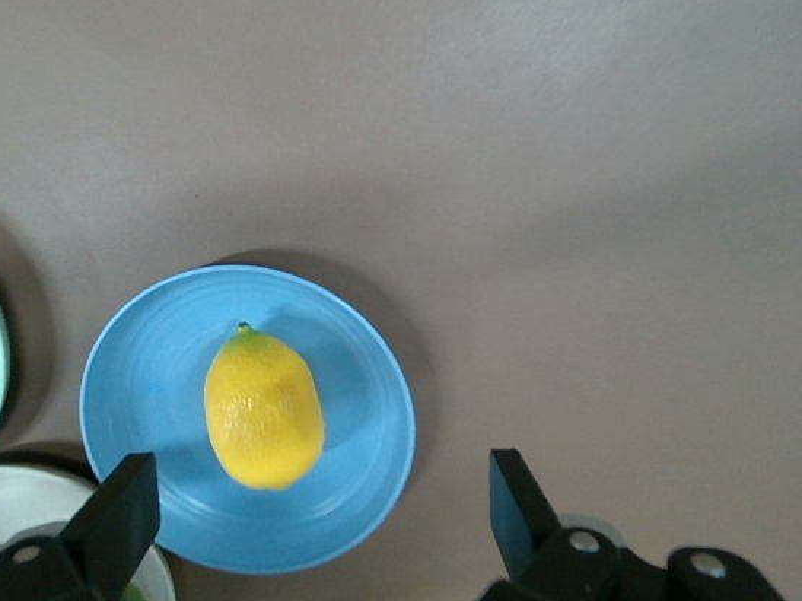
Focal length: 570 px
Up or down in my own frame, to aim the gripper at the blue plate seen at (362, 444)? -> It's down.
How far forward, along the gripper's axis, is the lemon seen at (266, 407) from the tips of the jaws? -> Around 11.4 centimetres to go.
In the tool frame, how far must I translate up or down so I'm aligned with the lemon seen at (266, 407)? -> The gripper should go 3.0 centimetres down.
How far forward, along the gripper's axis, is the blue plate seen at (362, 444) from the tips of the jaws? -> Around 16.7 centimetres to go.
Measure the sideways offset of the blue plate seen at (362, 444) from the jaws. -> It comes to 1.2 centimetres right.
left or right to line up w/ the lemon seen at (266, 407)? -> Easy: left.
